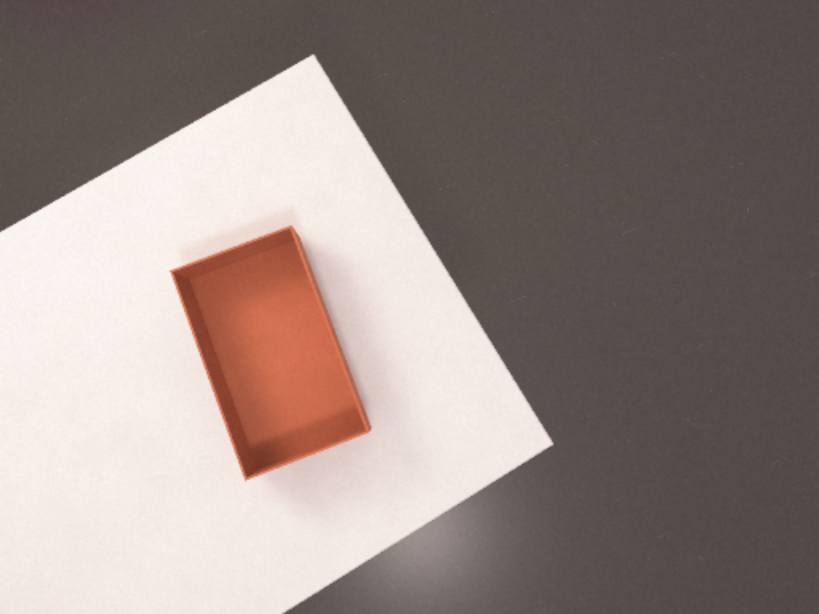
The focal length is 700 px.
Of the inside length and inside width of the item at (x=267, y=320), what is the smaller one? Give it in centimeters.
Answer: 13.9 cm
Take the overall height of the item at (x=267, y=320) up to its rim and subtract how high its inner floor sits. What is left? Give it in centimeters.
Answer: 6.3 cm
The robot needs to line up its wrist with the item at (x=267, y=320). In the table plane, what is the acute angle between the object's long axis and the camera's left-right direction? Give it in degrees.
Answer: 69°
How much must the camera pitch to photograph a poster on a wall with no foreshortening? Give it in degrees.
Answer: 84°
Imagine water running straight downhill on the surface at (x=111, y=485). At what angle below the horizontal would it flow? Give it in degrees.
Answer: 0°
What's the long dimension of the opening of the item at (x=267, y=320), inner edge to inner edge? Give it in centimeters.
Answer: 24.2 cm
